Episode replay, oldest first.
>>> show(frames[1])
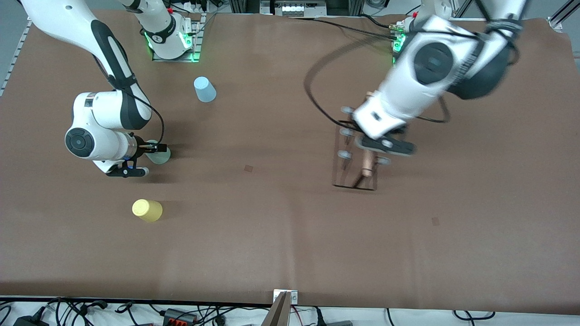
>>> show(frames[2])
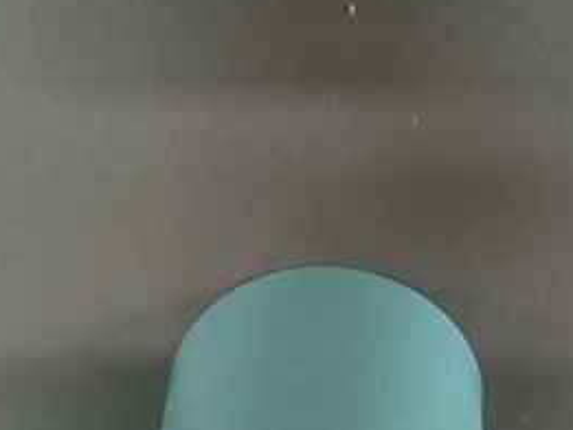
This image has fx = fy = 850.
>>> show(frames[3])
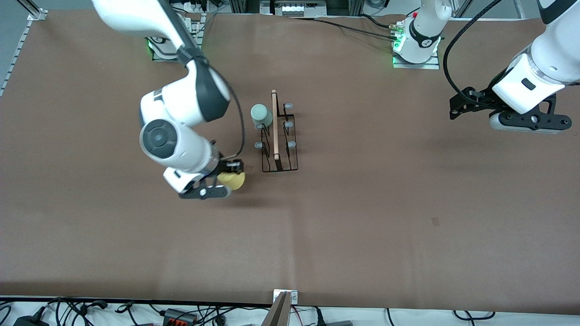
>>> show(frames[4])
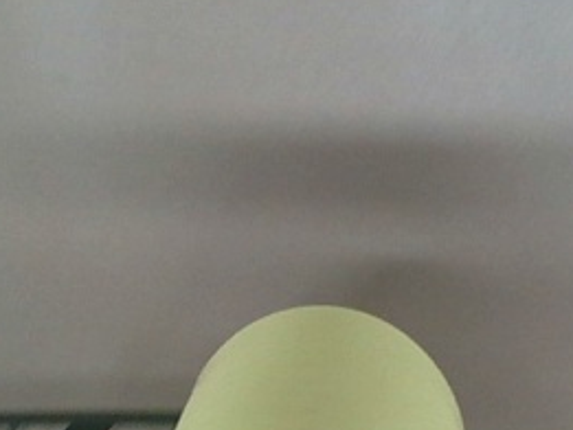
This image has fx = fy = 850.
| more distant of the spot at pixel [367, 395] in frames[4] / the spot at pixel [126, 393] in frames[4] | spot at pixel [126, 393] in frames[4] |
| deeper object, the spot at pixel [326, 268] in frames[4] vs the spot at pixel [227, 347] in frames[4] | spot at pixel [326, 268] in frames[4] |
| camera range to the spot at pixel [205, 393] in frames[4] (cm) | 17.5 |
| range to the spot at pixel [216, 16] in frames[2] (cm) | 17.4 |
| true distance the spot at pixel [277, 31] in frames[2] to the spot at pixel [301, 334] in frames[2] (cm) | 6.1 |
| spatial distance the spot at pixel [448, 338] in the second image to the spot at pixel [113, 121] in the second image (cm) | 8.7 |
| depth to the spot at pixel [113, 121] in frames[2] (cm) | 18.4 |
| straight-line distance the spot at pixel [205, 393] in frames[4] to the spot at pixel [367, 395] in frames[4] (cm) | 3.7 |
